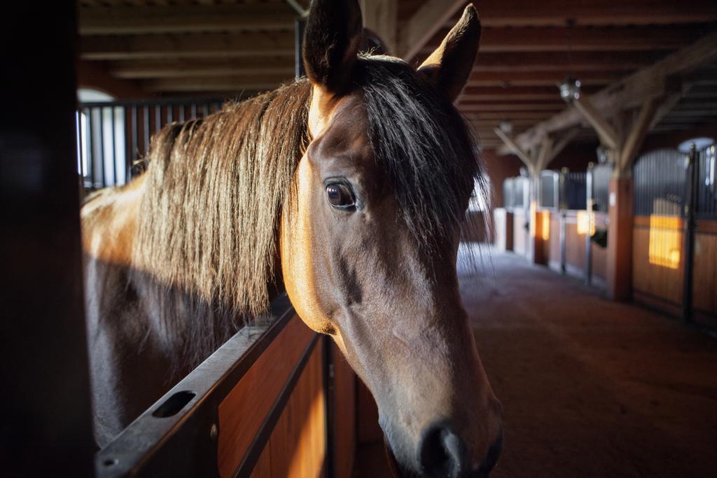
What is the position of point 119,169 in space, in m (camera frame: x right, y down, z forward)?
(-4.32, -1.27, 7.20)

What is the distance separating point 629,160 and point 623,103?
3.18ft

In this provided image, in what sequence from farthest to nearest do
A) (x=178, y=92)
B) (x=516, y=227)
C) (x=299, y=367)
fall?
1. (x=516, y=227)
2. (x=178, y=92)
3. (x=299, y=367)

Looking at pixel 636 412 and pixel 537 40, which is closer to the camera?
pixel 636 412

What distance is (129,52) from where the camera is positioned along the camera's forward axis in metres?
5.54

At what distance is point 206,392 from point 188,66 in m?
6.99

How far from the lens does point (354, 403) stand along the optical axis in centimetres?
286

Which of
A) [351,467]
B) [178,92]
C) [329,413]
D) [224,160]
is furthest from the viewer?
[178,92]

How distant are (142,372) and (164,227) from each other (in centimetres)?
54

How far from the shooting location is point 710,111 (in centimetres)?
1053

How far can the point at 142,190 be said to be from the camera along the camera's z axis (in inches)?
61.8

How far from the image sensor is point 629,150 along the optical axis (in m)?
6.52

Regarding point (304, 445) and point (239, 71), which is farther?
point (239, 71)

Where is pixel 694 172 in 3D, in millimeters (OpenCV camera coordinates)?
(4628, -917, 5488)

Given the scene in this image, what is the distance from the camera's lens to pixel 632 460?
2.62 meters

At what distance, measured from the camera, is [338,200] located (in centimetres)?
95

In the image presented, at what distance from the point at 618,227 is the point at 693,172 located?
58.4 inches

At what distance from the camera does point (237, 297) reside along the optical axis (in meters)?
1.25

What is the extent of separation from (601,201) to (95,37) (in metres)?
9.10

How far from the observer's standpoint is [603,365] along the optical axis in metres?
4.15

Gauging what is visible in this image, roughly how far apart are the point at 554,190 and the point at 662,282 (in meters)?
5.12

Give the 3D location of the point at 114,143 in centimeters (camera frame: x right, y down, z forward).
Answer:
(-203, -80, 331)
